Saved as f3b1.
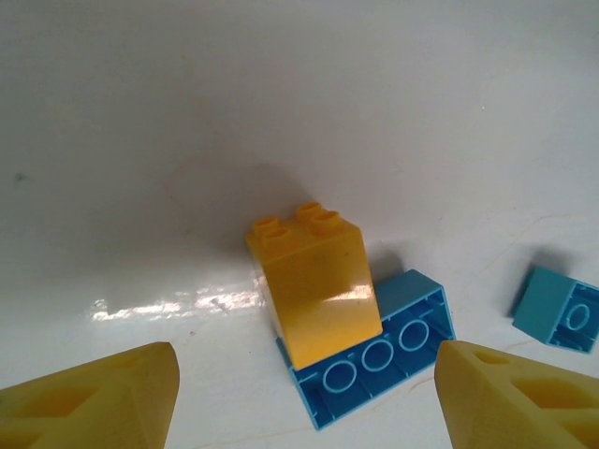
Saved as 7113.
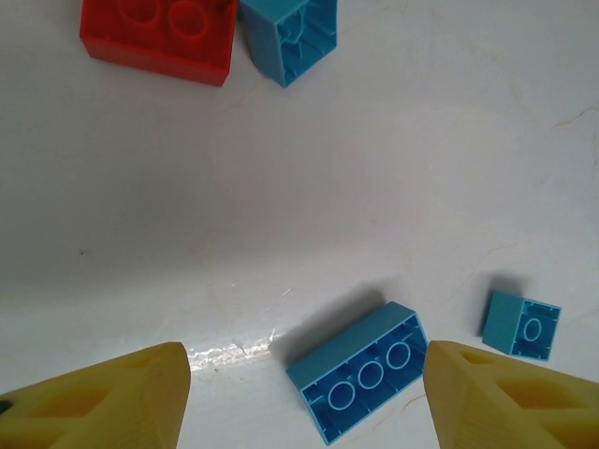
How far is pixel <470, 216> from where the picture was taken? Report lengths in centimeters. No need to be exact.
20
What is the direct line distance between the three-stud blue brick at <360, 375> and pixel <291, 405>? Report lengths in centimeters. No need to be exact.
4
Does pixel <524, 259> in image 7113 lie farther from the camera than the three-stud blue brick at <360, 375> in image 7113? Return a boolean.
true
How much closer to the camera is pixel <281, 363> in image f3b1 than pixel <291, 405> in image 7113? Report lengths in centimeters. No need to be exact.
3
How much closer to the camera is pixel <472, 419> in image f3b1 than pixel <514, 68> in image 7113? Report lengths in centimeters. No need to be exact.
13
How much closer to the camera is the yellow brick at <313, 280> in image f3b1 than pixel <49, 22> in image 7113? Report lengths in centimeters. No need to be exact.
2
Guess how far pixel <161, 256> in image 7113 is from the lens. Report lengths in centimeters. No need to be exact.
15
